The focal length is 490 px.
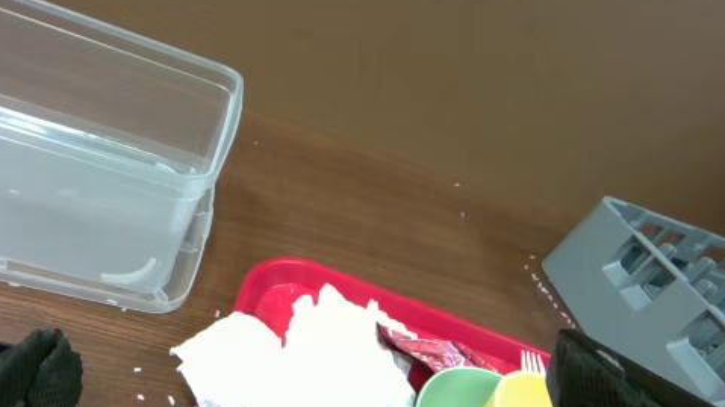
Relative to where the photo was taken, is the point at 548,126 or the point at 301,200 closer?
the point at 301,200

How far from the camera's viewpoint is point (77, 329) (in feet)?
0.864

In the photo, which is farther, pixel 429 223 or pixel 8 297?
pixel 429 223

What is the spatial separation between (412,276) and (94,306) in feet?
0.876

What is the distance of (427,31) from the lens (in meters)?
0.575

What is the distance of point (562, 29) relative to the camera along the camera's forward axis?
593 millimetres

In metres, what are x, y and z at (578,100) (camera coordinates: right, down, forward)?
(0.274, -0.132, 0.648)

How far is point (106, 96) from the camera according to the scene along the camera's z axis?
1.288 ft

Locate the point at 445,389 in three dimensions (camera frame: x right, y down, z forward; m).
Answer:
(0.049, 0.112, 0.306)

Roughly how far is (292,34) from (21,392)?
1.747 feet

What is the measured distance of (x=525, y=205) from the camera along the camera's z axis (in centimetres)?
72.1

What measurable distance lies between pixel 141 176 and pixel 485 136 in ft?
1.652

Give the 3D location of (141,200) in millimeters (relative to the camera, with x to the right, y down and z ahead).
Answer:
(-121, -2, 257)

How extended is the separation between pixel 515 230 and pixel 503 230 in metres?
0.024

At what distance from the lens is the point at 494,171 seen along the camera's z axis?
694mm

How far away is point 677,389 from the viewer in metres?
0.074

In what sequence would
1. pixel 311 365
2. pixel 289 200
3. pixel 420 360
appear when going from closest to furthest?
1. pixel 311 365
2. pixel 420 360
3. pixel 289 200

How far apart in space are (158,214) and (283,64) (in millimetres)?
354

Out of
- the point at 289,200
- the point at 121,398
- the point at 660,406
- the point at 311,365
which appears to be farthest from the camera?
the point at 289,200

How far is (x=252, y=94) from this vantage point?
0.589 m

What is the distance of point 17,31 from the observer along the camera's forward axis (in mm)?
359

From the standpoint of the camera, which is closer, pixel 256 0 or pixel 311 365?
pixel 311 365

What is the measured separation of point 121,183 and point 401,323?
0.232m
